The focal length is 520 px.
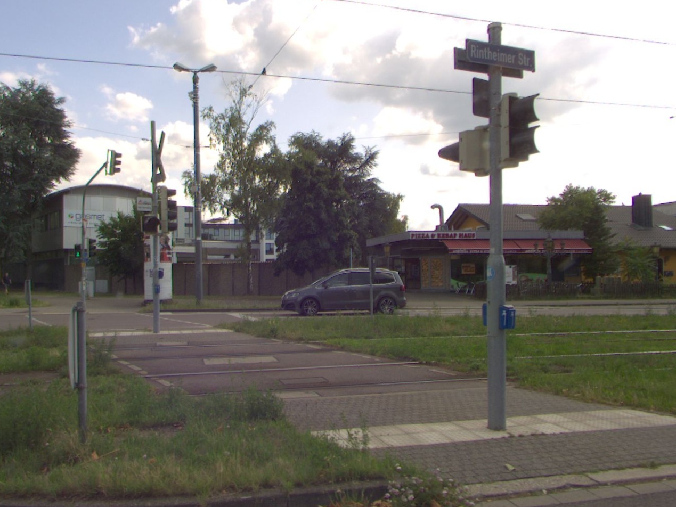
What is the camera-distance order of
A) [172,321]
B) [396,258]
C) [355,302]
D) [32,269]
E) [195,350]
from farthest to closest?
[32,269] > [396,258] > [355,302] > [172,321] > [195,350]

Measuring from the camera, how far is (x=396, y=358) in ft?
31.5

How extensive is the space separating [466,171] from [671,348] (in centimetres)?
840

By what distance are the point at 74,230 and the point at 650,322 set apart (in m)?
43.6

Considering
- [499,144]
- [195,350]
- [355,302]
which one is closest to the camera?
[499,144]

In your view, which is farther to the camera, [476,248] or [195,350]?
[476,248]

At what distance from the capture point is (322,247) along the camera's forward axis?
29.9m

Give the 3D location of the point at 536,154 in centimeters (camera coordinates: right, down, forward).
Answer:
(167, -81, 468)

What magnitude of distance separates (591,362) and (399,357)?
10.1ft

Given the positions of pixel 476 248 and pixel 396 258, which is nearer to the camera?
pixel 476 248

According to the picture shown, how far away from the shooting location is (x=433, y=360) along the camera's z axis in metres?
9.24

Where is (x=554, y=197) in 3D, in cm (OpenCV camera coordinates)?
(1530, -378, 3932)

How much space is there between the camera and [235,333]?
42.0ft

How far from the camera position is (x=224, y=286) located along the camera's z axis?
1468 inches

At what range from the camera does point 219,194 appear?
32545mm

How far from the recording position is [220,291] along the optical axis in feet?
123

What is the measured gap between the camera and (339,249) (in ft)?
103

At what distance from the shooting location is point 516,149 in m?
4.70

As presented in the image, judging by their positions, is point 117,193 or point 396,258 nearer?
point 396,258

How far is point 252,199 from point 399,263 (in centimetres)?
1157

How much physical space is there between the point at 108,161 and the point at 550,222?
3124 centimetres

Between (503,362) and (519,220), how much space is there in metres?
38.6

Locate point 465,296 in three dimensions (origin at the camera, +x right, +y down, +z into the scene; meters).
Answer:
(7.79, 2.59, 33.51)
